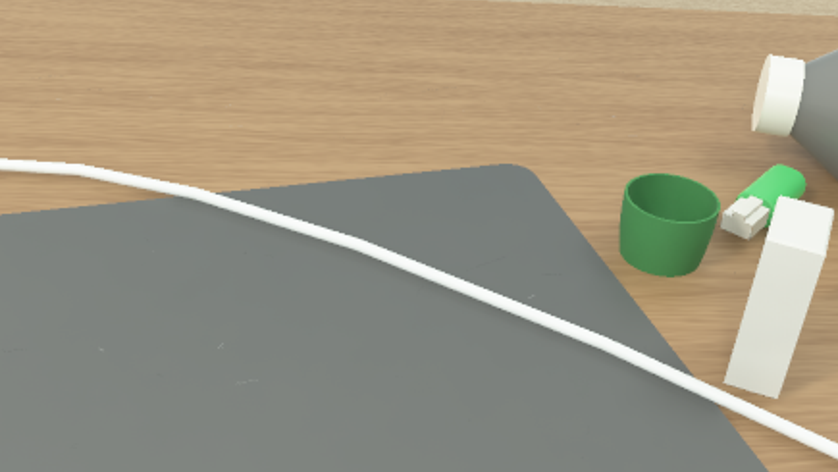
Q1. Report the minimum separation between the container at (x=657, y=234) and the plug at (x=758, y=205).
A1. 0.5 inches

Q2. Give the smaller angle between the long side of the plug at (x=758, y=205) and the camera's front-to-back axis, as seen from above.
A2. 37 degrees

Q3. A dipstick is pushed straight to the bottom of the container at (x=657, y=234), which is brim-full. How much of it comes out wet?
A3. 0.8 inches

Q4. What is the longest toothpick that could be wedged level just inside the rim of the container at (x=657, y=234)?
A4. 1.2 inches

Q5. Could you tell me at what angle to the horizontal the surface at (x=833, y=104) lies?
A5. 71 degrees

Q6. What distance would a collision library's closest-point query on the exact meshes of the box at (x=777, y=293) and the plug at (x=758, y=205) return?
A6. 2.1 inches

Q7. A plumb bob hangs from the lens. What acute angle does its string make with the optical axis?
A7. 57 degrees

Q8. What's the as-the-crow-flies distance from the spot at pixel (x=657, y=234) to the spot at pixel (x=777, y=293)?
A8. 2.5 inches

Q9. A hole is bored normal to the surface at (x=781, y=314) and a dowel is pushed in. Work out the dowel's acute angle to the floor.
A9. 0 degrees

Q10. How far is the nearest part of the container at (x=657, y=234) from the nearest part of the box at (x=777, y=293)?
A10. 1.3 inches

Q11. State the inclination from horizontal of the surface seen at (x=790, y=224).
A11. 0 degrees

